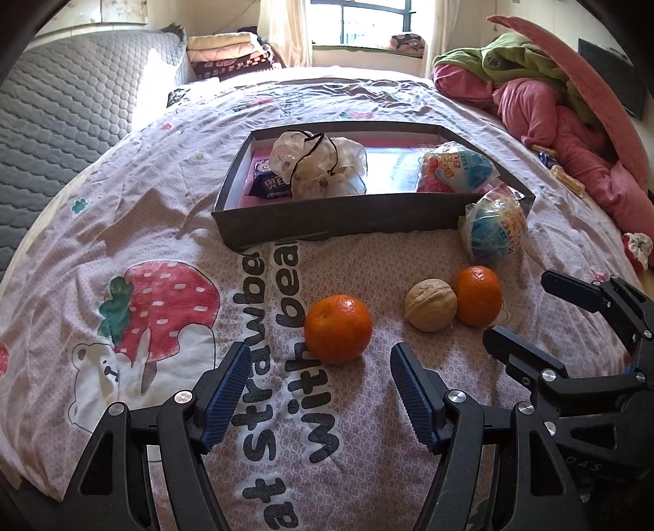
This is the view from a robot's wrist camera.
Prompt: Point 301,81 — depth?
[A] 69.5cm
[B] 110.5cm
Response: A

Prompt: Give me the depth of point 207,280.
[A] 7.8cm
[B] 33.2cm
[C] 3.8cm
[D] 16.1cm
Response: D

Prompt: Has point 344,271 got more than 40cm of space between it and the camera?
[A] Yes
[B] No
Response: B

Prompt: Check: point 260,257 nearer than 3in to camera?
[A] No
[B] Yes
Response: A

